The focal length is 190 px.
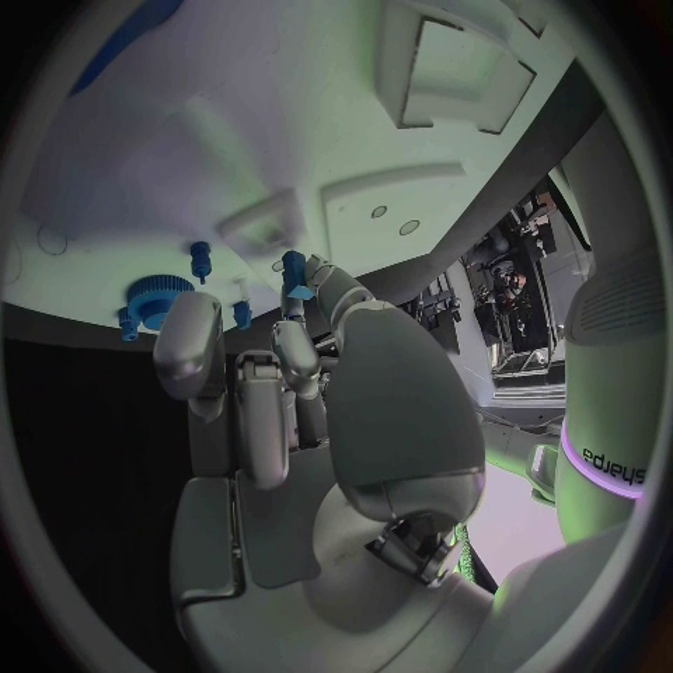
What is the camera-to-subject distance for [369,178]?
0.102 m

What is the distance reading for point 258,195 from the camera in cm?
8.9

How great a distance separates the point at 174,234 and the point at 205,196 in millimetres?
31

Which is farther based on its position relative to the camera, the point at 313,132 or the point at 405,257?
the point at 405,257

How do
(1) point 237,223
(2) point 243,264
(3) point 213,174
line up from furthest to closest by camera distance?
(2) point 243,264, (1) point 237,223, (3) point 213,174

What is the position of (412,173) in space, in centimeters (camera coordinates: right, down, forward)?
(5.4, -8.7, 10.1)

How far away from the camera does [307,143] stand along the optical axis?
0.072 meters

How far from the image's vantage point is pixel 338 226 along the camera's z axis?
13.0 cm

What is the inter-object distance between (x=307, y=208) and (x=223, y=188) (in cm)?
5.3

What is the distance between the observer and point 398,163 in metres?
0.096

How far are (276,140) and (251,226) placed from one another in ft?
0.145

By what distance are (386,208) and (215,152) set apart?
0.371 ft

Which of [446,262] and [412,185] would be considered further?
[446,262]

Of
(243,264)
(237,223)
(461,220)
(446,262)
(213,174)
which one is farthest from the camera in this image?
(446,262)

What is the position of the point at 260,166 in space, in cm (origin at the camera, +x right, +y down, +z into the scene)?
(-3.5, -6.7, 7.4)

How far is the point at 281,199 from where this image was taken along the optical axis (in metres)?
0.095

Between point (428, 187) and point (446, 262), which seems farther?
point (446, 262)

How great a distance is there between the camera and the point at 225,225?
9.5 centimetres

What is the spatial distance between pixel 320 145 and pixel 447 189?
0.354ft

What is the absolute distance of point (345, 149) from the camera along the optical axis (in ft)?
0.263

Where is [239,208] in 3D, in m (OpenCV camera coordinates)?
(-0.054, -0.059, 0.091)

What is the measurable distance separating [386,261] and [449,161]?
0.136 metres

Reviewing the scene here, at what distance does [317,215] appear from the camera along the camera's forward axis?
12.0 centimetres
